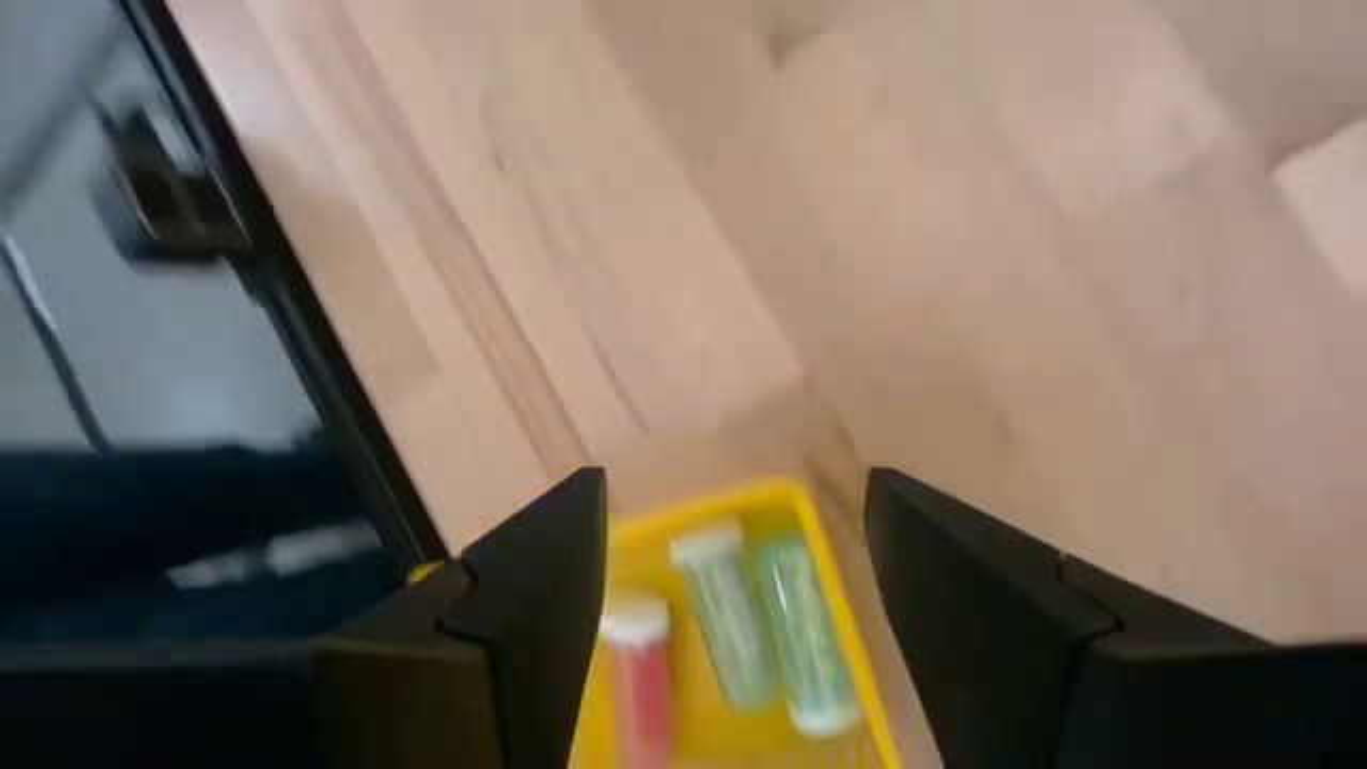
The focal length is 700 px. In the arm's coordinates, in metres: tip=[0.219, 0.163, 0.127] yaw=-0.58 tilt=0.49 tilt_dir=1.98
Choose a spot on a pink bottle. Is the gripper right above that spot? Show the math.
Pink bottle: at (633, 629)
Going straight down, the gripper lands at: (880, 399)
Gap right in the picture: about -0.088 m
Gap up in the picture: about -0.091 m
Picture right, in the arm's axes = (cos(yaw), sin(yaw)) = (cos(-0.58), sin(-0.58)) = (0.836, -0.548)
Picture up, in the arm's axes = (-sin(yaw), cos(yaw)) = (0.548, 0.836)
Move = gap right * picture right + gap up * picture up = -0.088 * (0.836, -0.548) + (-0.091) * (0.548, 0.836) = (-0.123, -0.028) m
New position = tip + move = (0.219, 0.163) + (-0.123, -0.028) = (0.096, 0.135) m
Length of the move = sqrt((-0.123)^2 + (-0.028)^2) = 0.126 m
Lined up (within 0.02 m)? 0.126 >= 0.02, so no
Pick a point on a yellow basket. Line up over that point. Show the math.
Yellow basket: at (723, 738)
Going straight down, the gripper lands at: (880, 399)
Gap right in the picture: about -0.055 m
Gap up in the picture: about -0.134 m
Picture right, in the arm's axes = (cos(yaw), sin(yaw)) = (cos(-0.58), sin(-0.58)) = (0.836, -0.548)
Picture up, in the arm's axes = (-sin(yaw), cos(yaw)) = (0.548, 0.836)
Move = gap right * picture right + gap up * picture up = -0.055 * (0.836, -0.548) + (-0.134) * (0.548, 0.836) = (-0.119, -0.082) m
New position = tip + move = (0.219, 0.163) + (-0.119, -0.082) = (0.100, 0.081) m
Length of the move = sqrt((-0.119)^2 + (-0.082)^2) = 0.145 m
Lined up before moving (within 0.02 m)? 0.145 >= 0.02, so no
